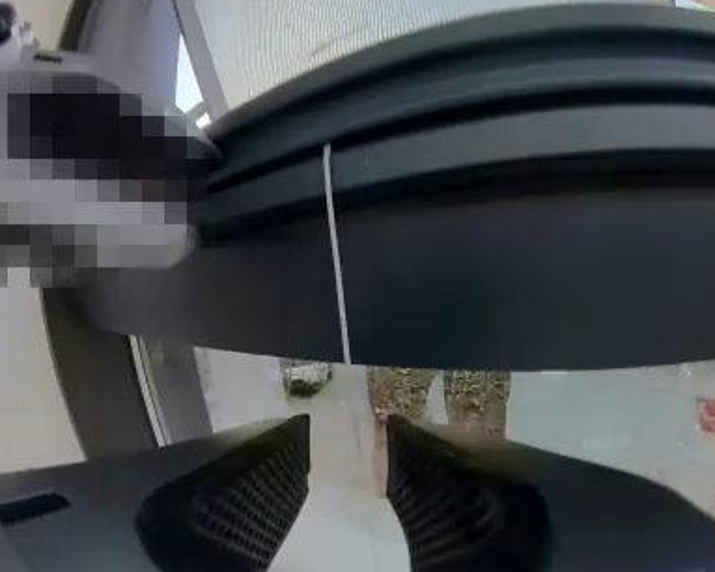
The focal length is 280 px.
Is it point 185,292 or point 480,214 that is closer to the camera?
point 480,214

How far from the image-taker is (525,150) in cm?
6.9

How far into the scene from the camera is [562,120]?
0.211ft

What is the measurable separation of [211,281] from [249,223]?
0.049 meters

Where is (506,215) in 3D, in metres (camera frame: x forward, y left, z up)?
(0.085, -0.049, 0.022)

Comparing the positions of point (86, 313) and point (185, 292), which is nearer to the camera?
point (185, 292)

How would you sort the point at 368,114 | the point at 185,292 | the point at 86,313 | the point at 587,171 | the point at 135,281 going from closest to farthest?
the point at 587,171 → the point at 368,114 → the point at 185,292 → the point at 135,281 → the point at 86,313

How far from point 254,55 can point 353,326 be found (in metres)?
0.563

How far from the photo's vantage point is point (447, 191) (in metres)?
0.090

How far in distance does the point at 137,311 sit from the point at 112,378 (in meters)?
0.248

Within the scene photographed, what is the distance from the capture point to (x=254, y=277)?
133 mm

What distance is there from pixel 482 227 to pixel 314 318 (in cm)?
7.8

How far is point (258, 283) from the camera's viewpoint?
0.132 metres

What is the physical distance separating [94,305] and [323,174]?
330mm

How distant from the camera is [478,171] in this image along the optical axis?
78 mm

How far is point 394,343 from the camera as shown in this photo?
0.111 m

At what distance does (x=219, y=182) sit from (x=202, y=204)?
15 mm

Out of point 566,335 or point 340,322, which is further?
point 340,322

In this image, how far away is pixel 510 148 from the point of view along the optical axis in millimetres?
71

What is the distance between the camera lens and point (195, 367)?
0.468 meters

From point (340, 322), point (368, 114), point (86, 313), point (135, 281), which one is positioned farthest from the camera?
point (86, 313)

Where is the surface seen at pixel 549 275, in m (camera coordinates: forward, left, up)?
(0.084, -0.063, 0.003)

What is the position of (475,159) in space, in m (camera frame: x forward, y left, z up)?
(0.075, -0.035, 0.037)
